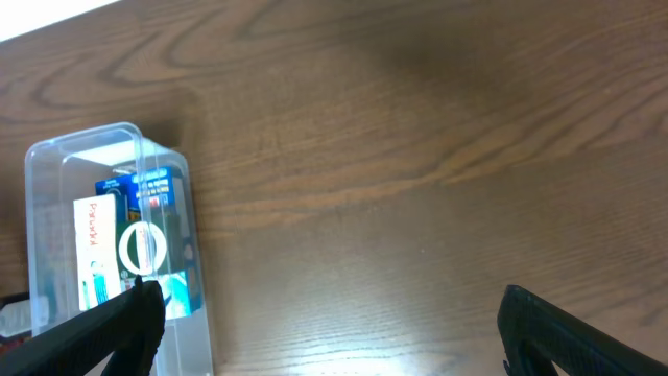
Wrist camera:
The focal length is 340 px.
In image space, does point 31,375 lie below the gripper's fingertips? Yes.
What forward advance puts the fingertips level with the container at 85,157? 0.289 m more.
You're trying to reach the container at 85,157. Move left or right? It's left for the container at 85,157.
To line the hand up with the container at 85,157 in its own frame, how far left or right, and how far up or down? Move 0.283 m to the left and 0.057 m down.
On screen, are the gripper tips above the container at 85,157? No.
